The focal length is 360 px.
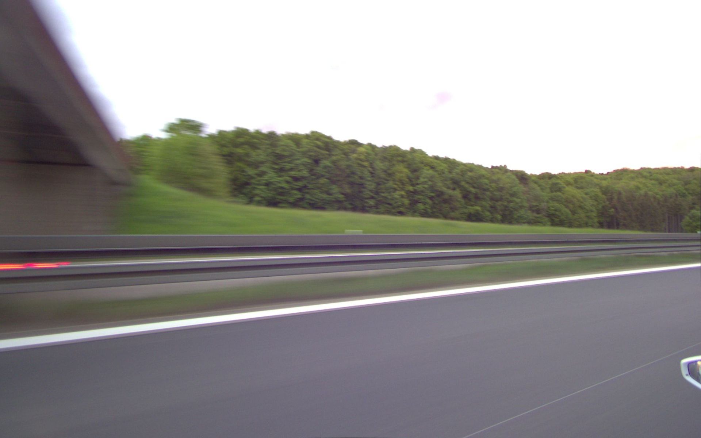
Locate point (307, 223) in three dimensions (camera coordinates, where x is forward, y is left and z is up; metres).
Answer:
(26.72, 3.36, -0.16)

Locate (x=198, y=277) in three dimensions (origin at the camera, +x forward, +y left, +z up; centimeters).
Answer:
(580, 249, -87)

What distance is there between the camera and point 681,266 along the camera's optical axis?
1320 centimetres

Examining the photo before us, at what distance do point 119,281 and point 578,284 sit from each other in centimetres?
968

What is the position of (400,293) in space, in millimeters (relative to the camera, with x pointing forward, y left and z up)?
(7218, -951, -1384)

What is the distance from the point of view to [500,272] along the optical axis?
33.7 feet

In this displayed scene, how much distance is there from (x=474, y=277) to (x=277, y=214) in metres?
20.4

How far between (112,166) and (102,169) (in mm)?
478

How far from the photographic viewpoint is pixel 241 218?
2467cm

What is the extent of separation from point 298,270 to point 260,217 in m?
20.1

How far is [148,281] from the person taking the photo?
17.8ft

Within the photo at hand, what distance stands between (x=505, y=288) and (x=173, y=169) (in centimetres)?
4300

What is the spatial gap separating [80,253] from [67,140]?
13.4 m

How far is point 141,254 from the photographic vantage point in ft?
24.6

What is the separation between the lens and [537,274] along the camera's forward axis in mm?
10204

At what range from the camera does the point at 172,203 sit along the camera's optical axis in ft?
80.4

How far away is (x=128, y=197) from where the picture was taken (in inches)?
971

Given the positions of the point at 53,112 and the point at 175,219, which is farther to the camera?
the point at 175,219

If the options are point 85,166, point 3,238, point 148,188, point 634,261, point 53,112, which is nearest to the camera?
point 3,238

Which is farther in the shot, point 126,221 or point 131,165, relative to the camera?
point 131,165

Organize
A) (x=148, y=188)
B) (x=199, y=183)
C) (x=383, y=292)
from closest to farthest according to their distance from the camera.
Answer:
(x=383, y=292) → (x=148, y=188) → (x=199, y=183)

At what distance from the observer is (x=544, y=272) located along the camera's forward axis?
34.7ft

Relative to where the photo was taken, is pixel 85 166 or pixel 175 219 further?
pixel 175 219
